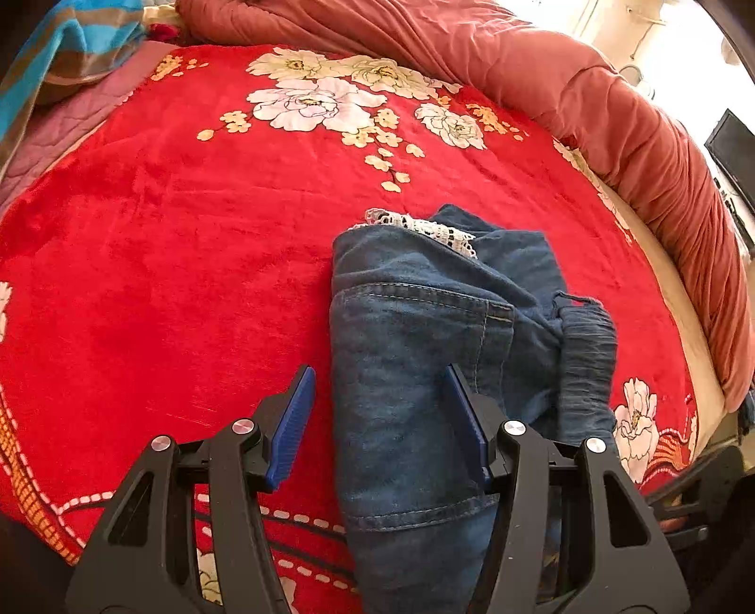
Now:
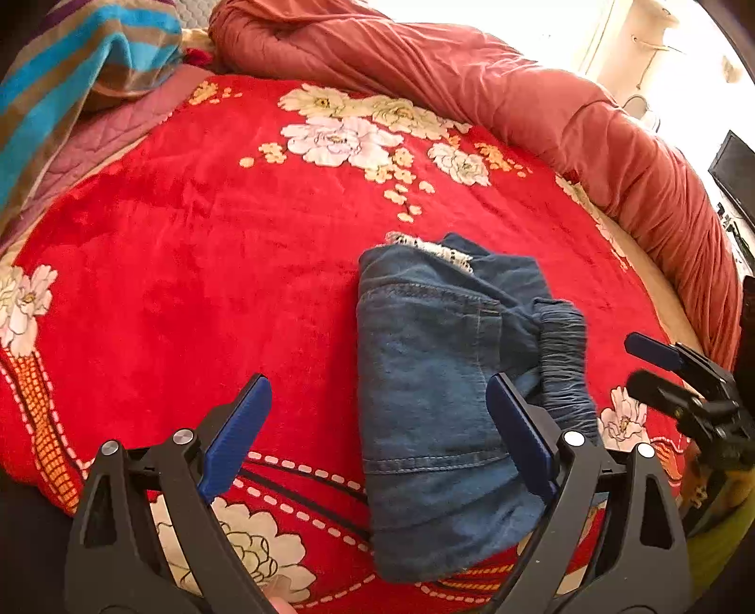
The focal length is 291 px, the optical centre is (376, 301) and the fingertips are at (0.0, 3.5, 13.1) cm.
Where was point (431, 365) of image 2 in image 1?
[422, 392]
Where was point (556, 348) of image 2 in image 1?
[580, 372]
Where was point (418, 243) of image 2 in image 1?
[407, 222]
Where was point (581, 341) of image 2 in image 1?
[610, 363]
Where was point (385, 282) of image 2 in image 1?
[363, 280]
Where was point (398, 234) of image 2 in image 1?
[381, 212]
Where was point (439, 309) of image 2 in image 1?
[434, 319]
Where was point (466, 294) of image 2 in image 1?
[471, 295]
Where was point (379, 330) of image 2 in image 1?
[356, 350]
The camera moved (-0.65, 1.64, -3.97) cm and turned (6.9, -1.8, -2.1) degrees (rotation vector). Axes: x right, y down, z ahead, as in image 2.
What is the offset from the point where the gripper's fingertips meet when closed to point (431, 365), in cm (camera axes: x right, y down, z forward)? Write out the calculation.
Same point in image 1: (422, 392)
Lens distortion: small
Without the rotation = (422, 392) rotated by (-6.9, 1.8, 2.1) degrees = (430, 435)
Shift in y = 435 − 365 = 70 px
Pixels from centre = 435 − 301 = 134 px
Depth = (focal length × move down − pixels from centre × move ahead) ÷ shift = (291 × 1.64 − 134 × (-3.97)) ÷ 70 = (477.24 − (-531.98)) ÷ 70 = 1009.22 ÷ 70 = 14.4 cm
Right of the camera = (x − centre x) × depth ÷ focal length = (431 − 376) × 14.4 ÷ 291 = 2.7 cm
Down from the camera = (y − centre y) × depth ÷ focal length = (365 − 301) × 14.4 ÷ 291 = 3.2 cm
Offset = (right, down, depth) − fingertips = (2.7, 3.2, 14.4) − (0.0, 3.5, 13.1) = (2.7, -0.3, 1.3) cm
Is that point where the fingertips would close? maybe
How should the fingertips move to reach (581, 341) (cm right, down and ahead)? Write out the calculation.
Same point in image 1: (610, 363)
Lens distortion: too large to triangulate
Estimated depth ≈ 14.5 cm
Right of the camera ≈ 12.6 cm
Down from the camera ≈ 2.4 cm
Offset = (right, down, depth) − fingertips = (12.6, 2.4, 14.5) − (0.0, 3.5, 13.1) = (12.6, -1.1, 1.4) cm
Is that point where the fingertips would close? no
